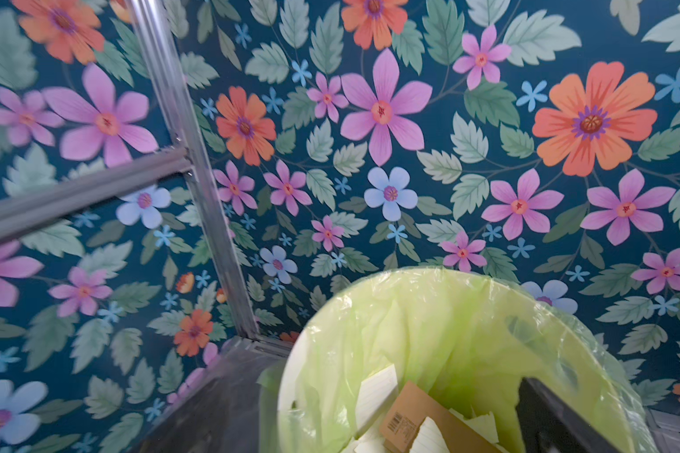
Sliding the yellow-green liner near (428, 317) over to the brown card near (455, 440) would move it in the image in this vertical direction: down.
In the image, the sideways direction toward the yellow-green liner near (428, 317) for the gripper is right.
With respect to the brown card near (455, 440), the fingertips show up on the left side of the frame.
